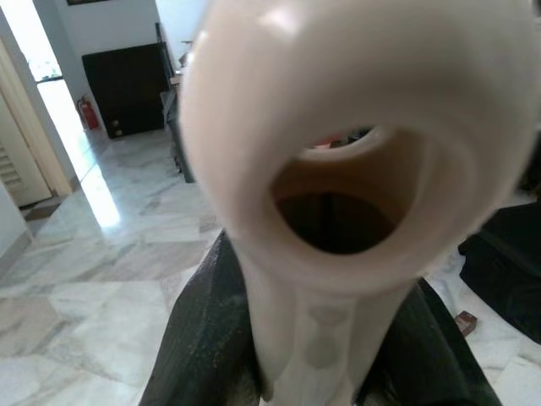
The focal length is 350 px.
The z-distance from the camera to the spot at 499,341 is 36.1 in.
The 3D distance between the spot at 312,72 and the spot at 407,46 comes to 0.5 in.
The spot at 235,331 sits 2.2 in from the camera.
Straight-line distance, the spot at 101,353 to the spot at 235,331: 48.6 in.
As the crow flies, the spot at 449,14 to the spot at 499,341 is 44.3 in.
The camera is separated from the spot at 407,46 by 1.8 in.
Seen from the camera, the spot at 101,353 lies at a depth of 42.4 in.
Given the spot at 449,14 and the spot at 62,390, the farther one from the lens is the spot at 62,390.
